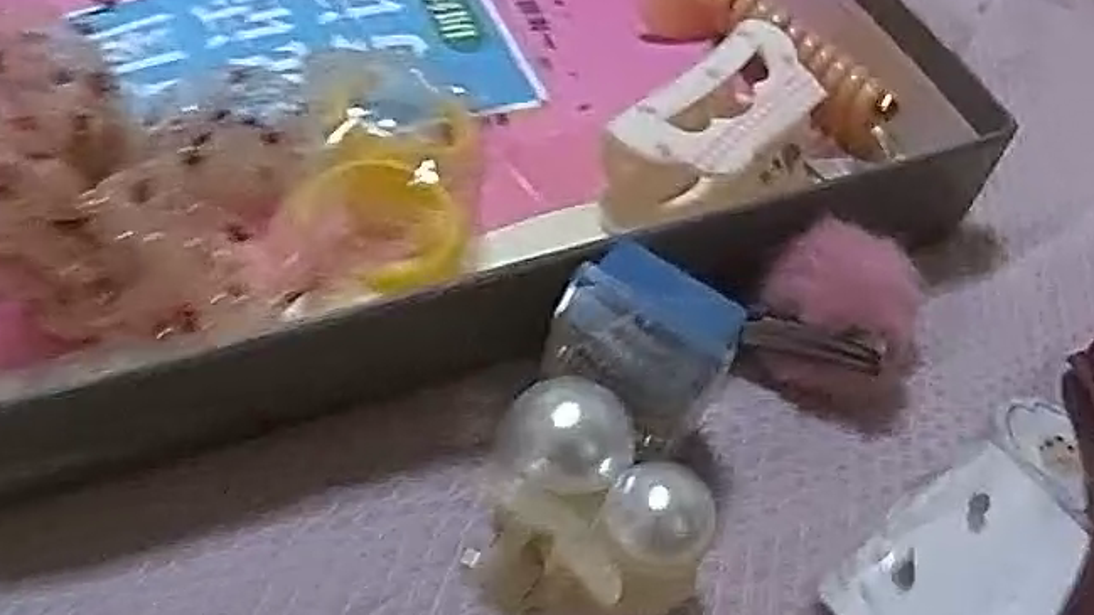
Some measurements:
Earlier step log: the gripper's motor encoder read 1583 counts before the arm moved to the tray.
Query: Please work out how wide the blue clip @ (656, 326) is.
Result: 3.2 cm
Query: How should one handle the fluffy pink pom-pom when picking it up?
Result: Gently, without crushing the fluff
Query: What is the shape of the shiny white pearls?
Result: Round, like spheres
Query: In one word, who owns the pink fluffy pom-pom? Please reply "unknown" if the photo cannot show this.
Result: Unknown
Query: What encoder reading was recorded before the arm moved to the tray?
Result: The recorded encoder reading was 1583 counts.
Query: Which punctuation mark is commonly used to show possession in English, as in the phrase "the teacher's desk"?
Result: The apostrophe is commonly used to show possession in English.
